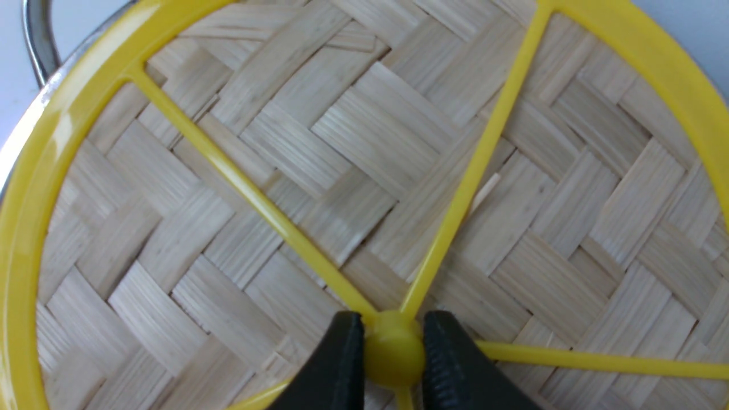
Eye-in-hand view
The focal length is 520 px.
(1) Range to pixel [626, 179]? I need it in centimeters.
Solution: The camera is 12.7 cm from pixel [626, 179].
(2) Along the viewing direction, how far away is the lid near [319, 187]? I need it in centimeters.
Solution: I'd say 13.0 cm.
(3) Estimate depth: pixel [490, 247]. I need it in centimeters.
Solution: Its depth is about 12.8 cm.
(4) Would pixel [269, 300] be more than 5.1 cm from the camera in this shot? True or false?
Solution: True
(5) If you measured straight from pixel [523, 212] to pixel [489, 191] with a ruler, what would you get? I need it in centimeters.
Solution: About 1.0 cm apart.
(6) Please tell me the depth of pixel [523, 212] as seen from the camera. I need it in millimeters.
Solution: About 128 mm.
